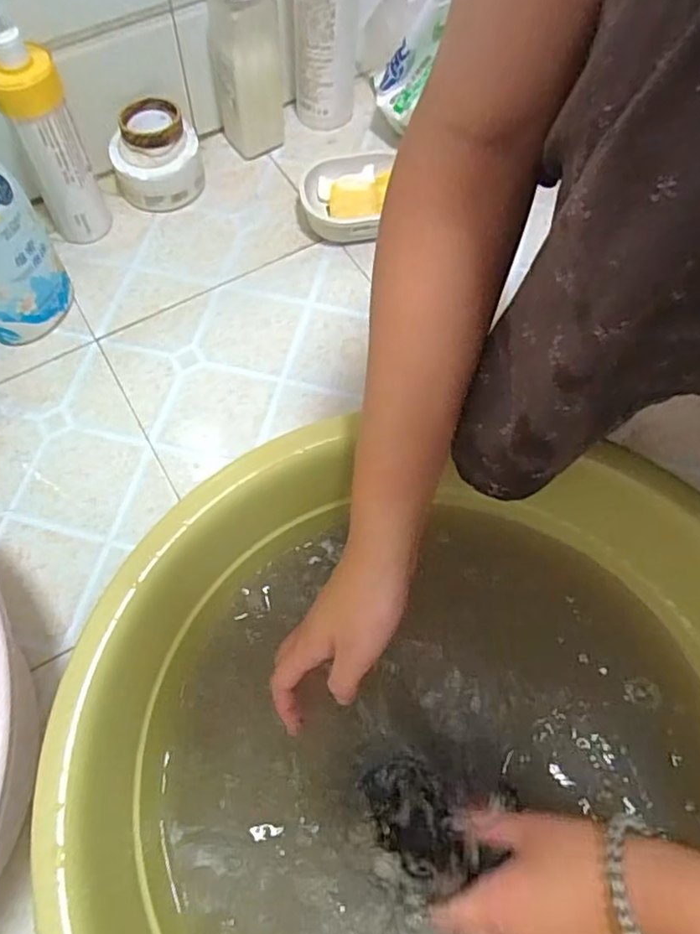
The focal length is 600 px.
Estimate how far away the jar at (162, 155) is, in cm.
71.6
